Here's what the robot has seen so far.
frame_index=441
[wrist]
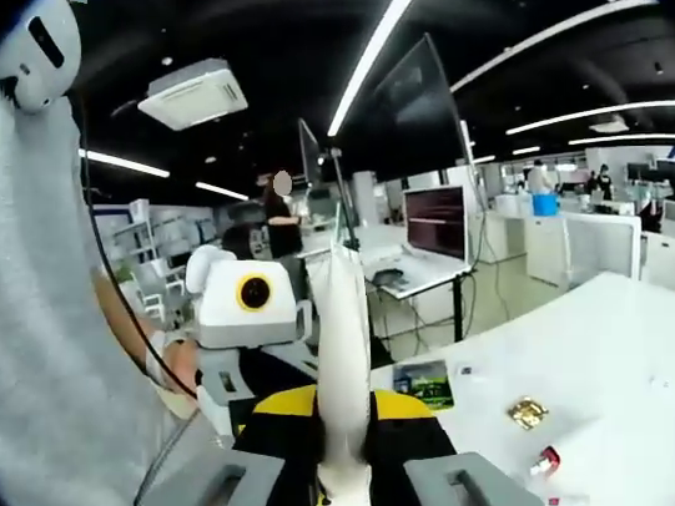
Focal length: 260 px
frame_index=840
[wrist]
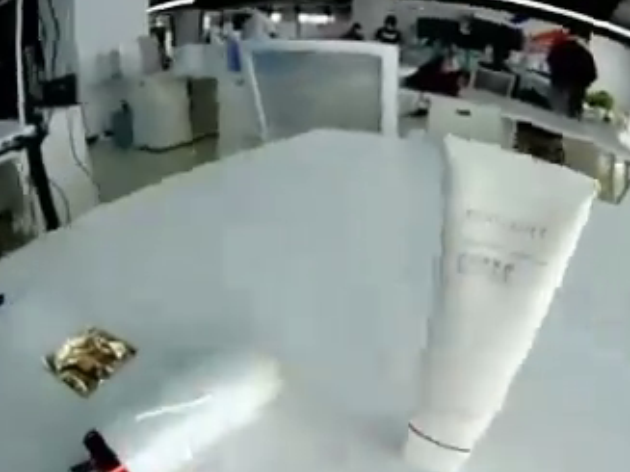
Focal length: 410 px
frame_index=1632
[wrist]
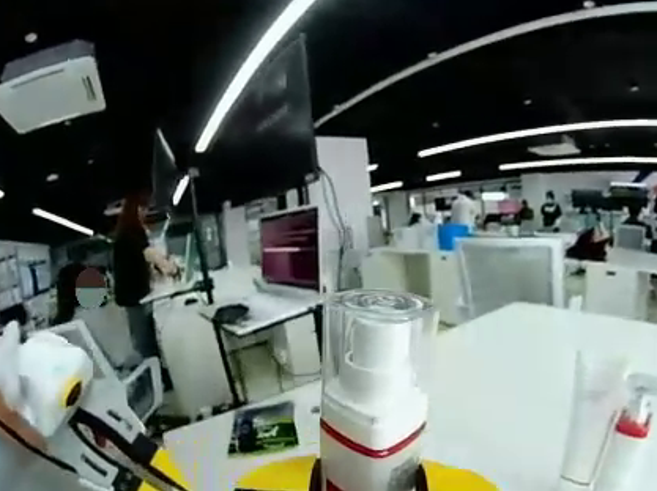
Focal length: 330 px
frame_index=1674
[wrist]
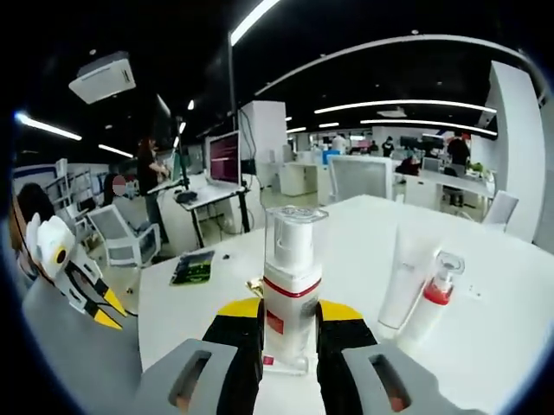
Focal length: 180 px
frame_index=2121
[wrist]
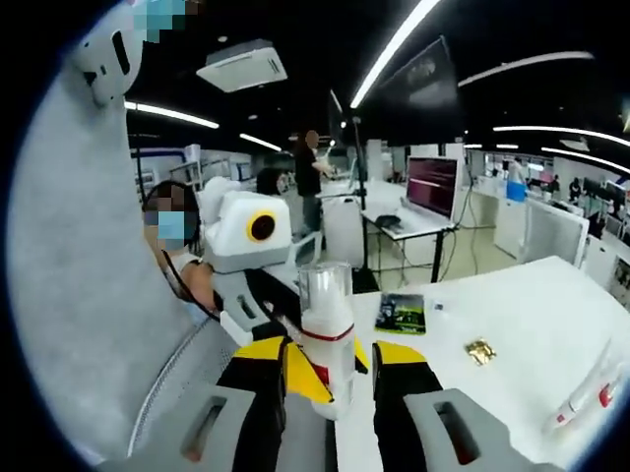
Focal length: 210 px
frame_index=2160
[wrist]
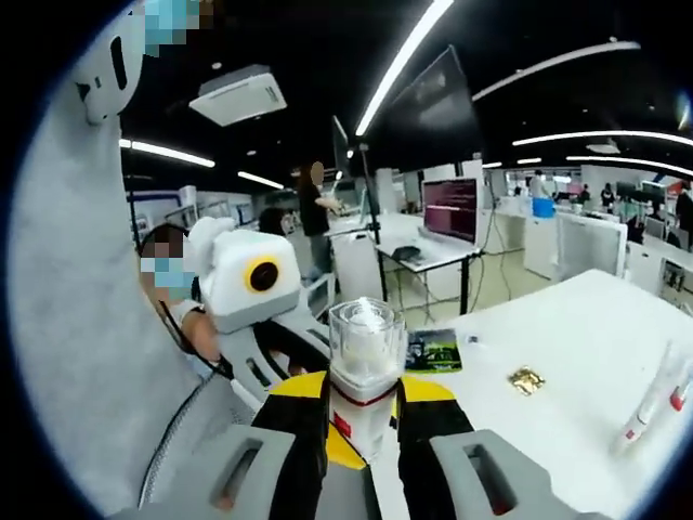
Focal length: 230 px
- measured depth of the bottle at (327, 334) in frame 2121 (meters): 0.11
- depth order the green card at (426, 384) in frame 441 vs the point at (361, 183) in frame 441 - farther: point at (361, 183) in frame 441
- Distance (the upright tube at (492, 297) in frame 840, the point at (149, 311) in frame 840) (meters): 0.29
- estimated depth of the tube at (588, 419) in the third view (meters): 0.21
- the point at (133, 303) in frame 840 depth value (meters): 0.35
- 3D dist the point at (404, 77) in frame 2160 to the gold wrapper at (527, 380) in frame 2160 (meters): 3.27
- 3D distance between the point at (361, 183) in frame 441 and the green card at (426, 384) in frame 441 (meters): 4.66
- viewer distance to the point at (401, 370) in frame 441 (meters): 0.52
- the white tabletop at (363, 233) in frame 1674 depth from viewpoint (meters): 0.58
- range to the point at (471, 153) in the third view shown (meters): 5.54
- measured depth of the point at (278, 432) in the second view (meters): 0.23
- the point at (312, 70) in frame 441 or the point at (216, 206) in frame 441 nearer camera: point at (312, 70) in frame 441
